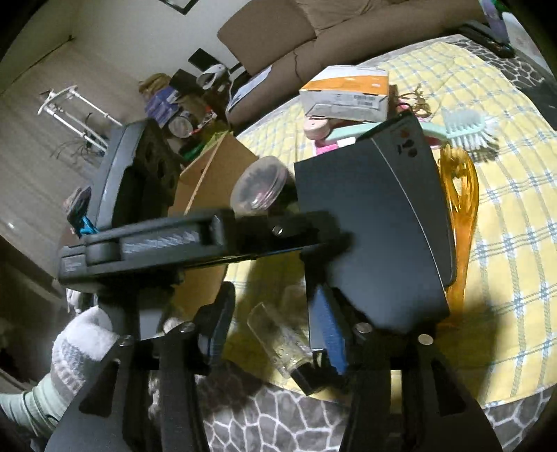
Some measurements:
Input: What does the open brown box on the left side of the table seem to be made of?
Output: Cardboard.
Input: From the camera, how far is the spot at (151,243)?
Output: about 7.5 cm
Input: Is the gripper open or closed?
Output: It looks open.
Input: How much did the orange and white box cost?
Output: Can't tell from the photo.
